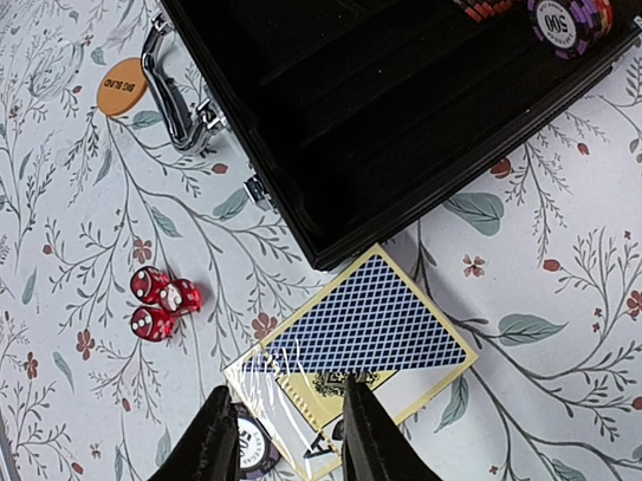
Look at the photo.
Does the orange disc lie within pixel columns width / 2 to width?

No.

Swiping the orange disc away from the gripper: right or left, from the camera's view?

Left.

